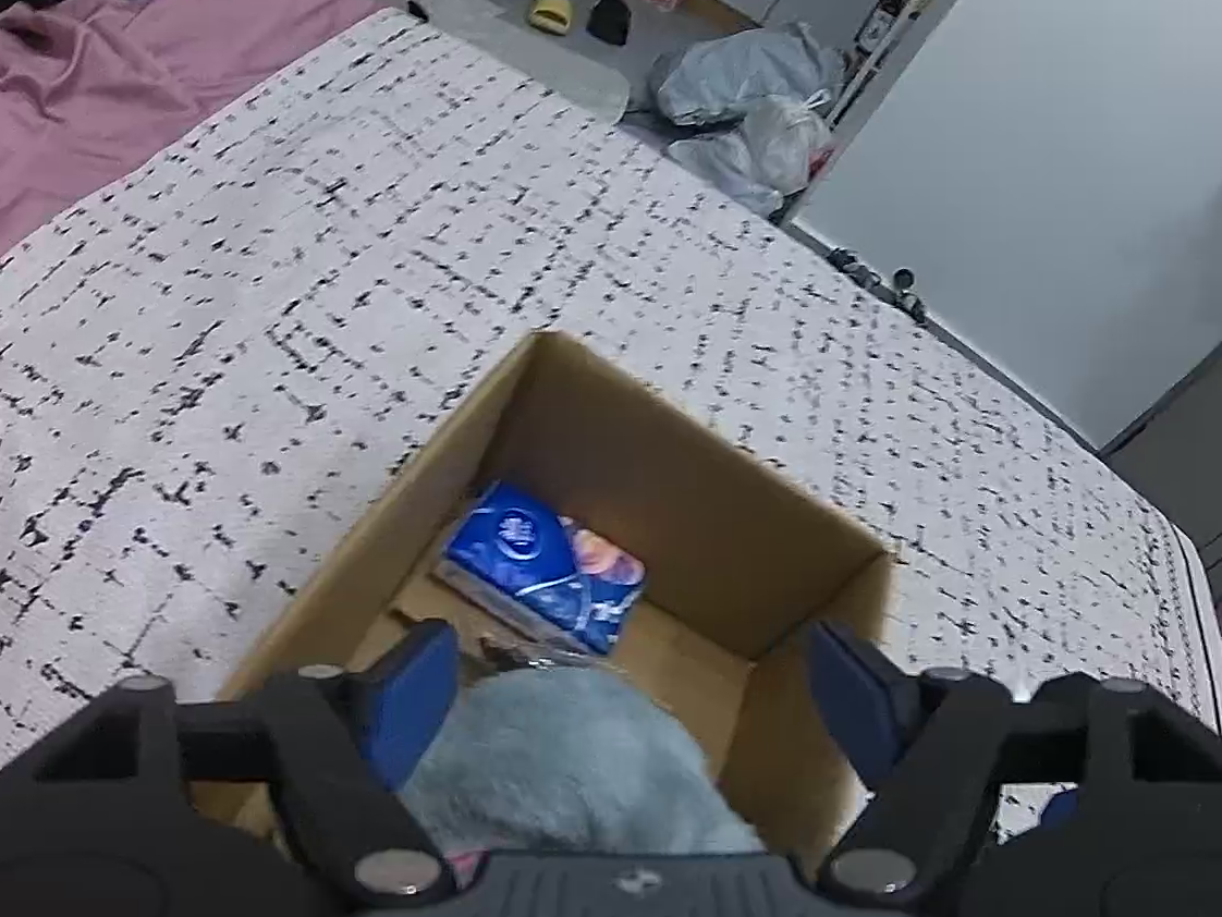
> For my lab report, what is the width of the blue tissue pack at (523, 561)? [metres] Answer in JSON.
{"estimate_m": 0.070}
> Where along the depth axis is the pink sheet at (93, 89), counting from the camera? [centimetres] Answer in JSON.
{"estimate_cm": 38.8}
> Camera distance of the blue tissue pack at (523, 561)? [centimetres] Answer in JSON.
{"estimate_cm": 29.4}
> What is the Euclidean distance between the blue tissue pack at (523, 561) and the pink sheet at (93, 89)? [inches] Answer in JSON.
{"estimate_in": 16.1}
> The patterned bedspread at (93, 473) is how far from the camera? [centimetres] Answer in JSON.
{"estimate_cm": 25.7}
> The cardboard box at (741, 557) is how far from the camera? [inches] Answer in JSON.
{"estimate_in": 12.1}
